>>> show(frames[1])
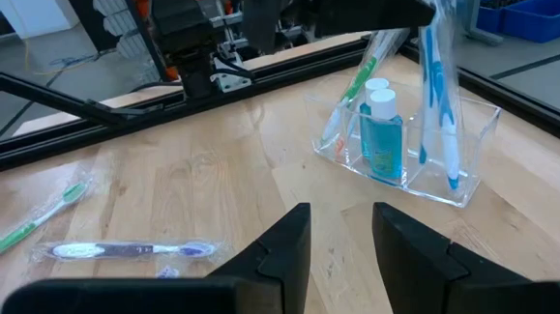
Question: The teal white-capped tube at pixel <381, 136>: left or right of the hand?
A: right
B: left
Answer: A

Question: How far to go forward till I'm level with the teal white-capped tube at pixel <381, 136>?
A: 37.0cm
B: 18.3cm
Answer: B

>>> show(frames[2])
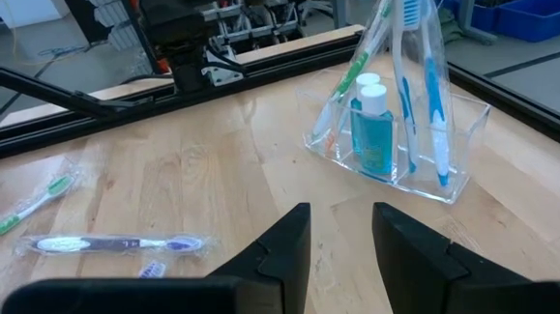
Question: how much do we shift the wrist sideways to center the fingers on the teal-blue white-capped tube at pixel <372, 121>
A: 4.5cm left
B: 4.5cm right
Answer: B

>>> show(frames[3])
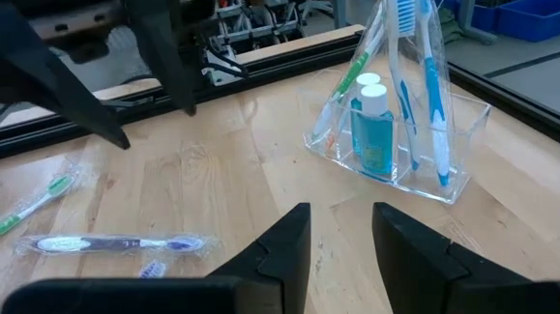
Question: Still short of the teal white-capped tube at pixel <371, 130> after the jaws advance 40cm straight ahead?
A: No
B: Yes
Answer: A

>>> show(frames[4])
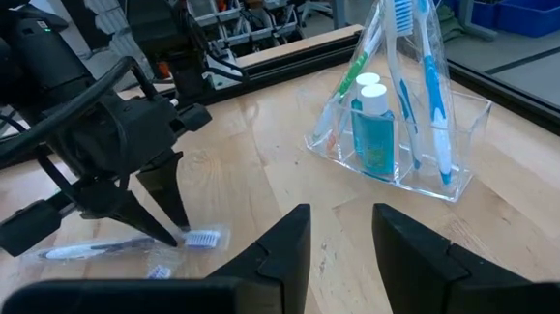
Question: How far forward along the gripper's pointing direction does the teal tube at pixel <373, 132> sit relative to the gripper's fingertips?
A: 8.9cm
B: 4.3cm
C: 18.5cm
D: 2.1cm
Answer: C

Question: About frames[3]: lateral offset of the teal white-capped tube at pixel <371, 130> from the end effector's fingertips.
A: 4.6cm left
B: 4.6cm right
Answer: B

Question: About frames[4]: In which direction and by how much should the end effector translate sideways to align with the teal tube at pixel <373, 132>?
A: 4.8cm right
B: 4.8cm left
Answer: A

